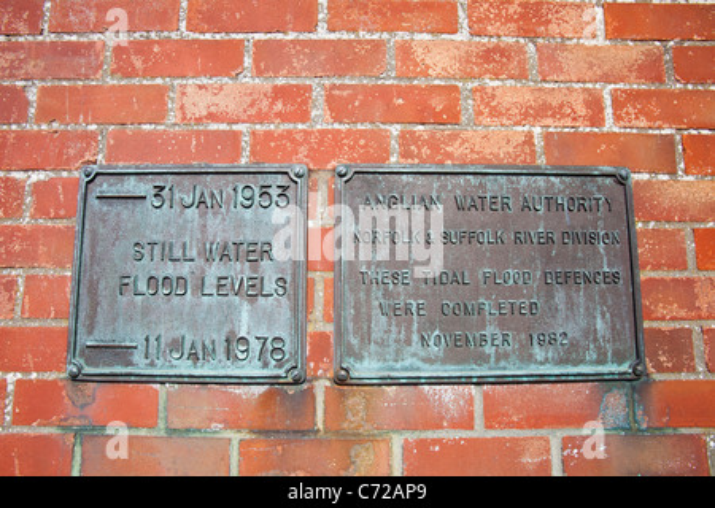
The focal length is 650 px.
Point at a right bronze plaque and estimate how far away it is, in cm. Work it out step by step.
Location: (485, 277)
Edges: (336, 270), (637, 280)
Span in the image = sqrt((637 - 336)^2 + (280 - 270)^2) = 301 px
Real span: about 45.4 cm
Distance from the camera = focal length * real span / span in the image = 650 * 45.4 / 301 = 98.0 cm
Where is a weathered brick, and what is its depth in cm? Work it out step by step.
Location: (242, 408)
Edges: (167, 407), (313, 408)
Span in the image = sqrt((313 - 167)^2 + (408 - 407)^2) = 146 px
Real span: about 21.4 cm
Distance from the camera = focal length * real span / span in the image = 650 * 21.4 / 146 = 95.3 cm
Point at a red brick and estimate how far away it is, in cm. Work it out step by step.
Location: (399, 408)
Edges: (326, 408), (472, 407)
Span in the image = sqrt((472 - 326)^2 + (408 - 407)^2) = 146 px
Real span: about 21.5 cm
Distance from the camera = focal length * real span / span in the image = 650 * 21.5 / 146 = 95.7 cm
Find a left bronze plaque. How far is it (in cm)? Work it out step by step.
Location: (189, 277)
Edges: (72, 296), (304, 254)
Span in the image = sqrt((304 - 72)^2 + (296 - 254)^2) = 236 px
Real span: about 35.2 cm
Distance from the camera = focal length * real span / span in the image = 650 * 35.2 / 236 = 96.9 cm
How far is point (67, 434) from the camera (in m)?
0.957
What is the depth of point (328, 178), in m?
0.997
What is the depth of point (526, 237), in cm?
99.2
